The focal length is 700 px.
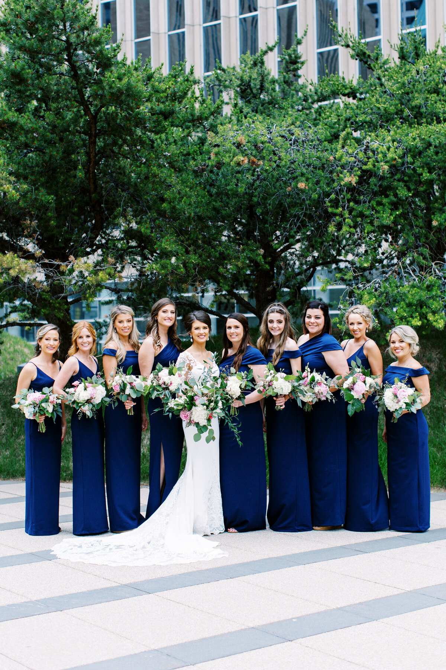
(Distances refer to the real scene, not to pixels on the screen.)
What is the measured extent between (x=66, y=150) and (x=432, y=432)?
26.9 feet

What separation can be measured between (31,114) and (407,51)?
7.38 metres

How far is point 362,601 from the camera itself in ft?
15.7

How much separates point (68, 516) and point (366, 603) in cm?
431

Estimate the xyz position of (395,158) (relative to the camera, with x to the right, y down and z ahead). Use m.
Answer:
(2.88, -2.96, 11.71)

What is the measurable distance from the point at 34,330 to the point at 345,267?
1301cm

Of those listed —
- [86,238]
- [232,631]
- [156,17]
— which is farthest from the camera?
[156,17]

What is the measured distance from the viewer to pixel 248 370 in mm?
6945

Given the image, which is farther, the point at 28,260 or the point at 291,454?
the point at 28,260

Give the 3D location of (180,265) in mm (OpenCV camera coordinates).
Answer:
(-745, -1220, 12258)

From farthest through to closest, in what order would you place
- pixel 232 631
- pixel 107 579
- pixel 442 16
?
pixel 442 16
pixel 107 579
pixel 232 631

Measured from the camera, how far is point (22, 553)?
20.5 ft

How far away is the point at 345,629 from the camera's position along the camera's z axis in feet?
13.9

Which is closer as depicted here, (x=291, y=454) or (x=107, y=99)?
(x=291, y=454)

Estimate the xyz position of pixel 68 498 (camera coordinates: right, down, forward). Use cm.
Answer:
(-206, 218, 934)

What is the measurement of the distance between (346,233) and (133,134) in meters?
4.35

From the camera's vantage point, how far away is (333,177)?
12.2 metres

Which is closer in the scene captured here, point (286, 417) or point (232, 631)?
point (232, 631)

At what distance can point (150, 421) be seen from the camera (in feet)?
23.3

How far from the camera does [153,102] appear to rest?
12.6m

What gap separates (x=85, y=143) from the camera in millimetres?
13078

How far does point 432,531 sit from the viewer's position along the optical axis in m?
7.03

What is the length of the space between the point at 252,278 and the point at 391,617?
1001 cm
